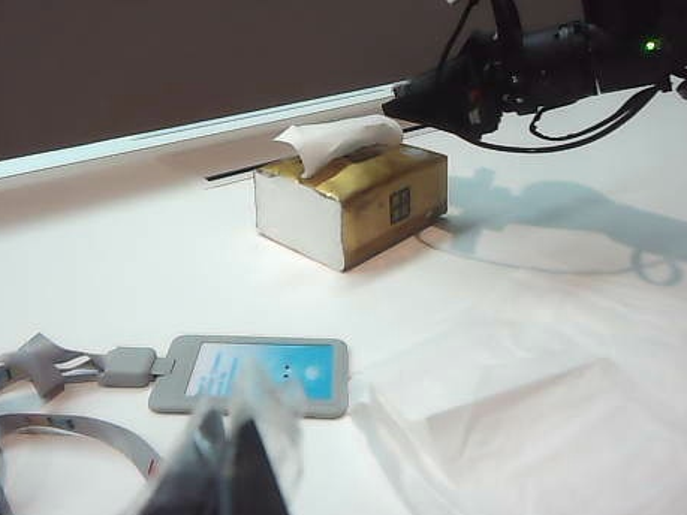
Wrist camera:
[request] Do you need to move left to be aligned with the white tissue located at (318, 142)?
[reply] no
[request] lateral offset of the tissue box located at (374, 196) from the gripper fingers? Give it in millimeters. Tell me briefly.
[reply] 68 mm to the right, approximately.
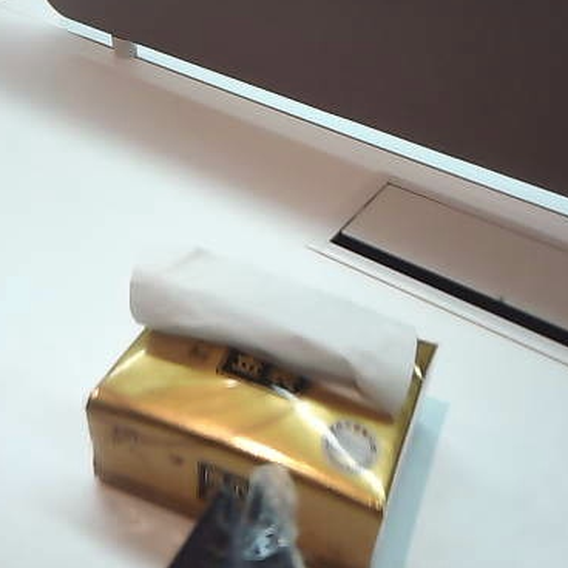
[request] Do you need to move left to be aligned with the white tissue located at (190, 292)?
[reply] yes
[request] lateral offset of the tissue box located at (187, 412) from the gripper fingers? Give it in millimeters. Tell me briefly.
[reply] 46 mm to the left, approximately.
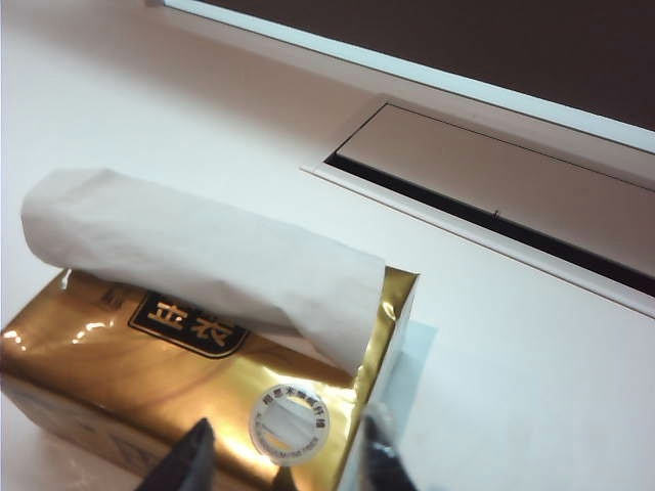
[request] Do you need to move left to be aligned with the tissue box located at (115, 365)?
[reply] yes
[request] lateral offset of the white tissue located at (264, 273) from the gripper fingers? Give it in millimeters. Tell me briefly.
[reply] 15 mm to the left, approximately.
